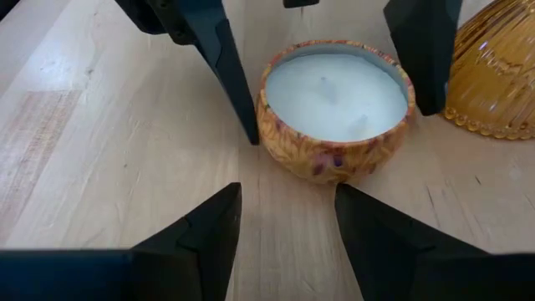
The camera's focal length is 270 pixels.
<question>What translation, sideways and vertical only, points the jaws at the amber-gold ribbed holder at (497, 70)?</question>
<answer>96mm right and 46mm up</answer>
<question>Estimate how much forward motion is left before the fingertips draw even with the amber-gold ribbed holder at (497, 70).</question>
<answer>34mm</answer>
